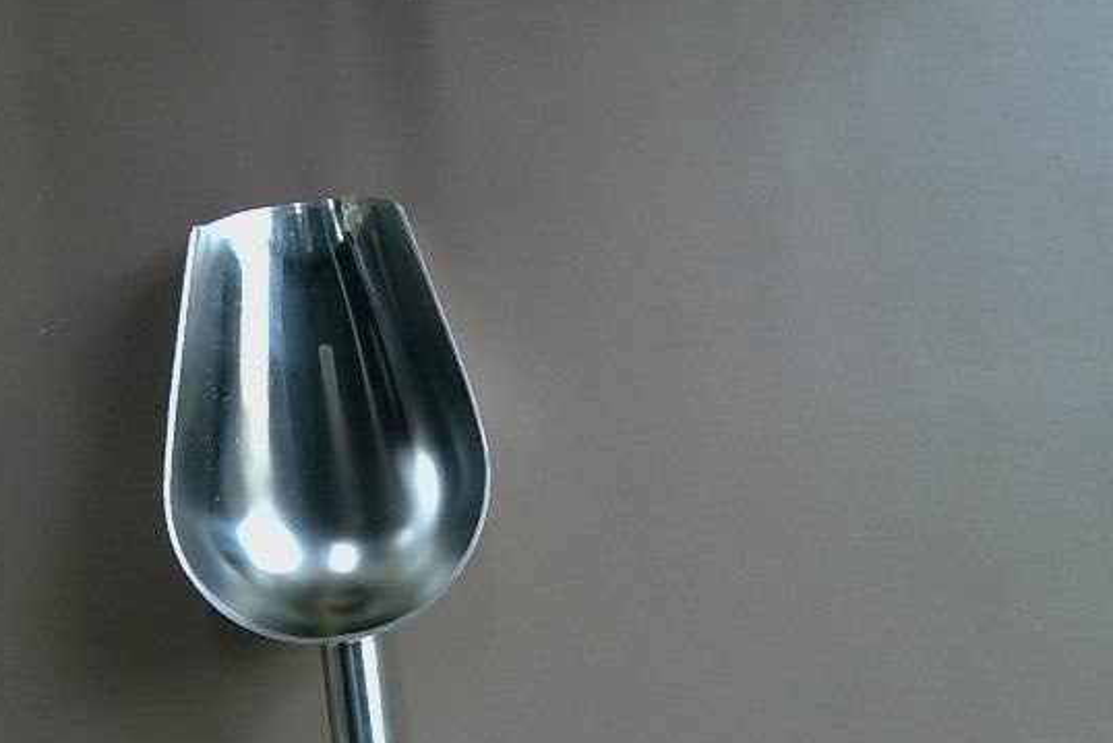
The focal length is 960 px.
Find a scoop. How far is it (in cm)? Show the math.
Position in the image: (329, 454)
Edge pixels: (178, 556), (468, 556)
Size in the image = 468 - 178 = 290 px
True size ~ 8.5 cm
Distance from the camera = focal length * true size / size in the image = 960 * 8.5 / 290 = 28.1 cm
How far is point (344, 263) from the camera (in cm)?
31.1
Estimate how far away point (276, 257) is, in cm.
31.1
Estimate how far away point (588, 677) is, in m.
0.32
